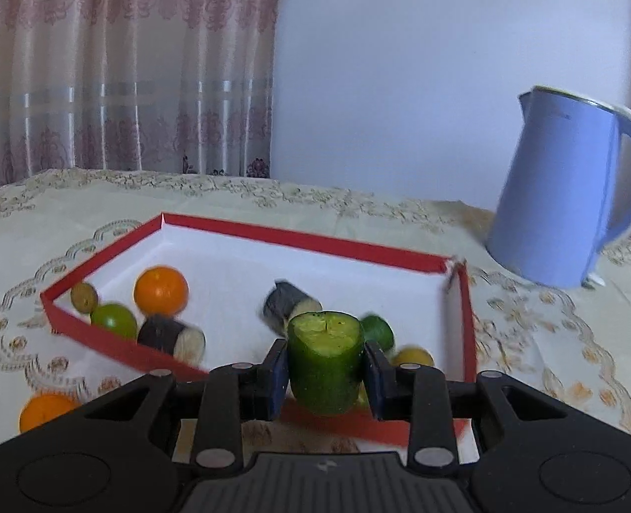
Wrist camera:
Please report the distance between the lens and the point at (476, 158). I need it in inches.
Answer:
Around 37.1 in
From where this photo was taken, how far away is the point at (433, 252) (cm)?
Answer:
Around 42.6 cm
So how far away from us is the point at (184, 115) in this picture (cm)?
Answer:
Around 104.2 cm
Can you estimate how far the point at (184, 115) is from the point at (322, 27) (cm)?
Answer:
Around 52.1 cm
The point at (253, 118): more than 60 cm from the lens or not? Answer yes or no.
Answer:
Yes
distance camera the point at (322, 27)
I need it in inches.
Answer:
Around 40.8 in
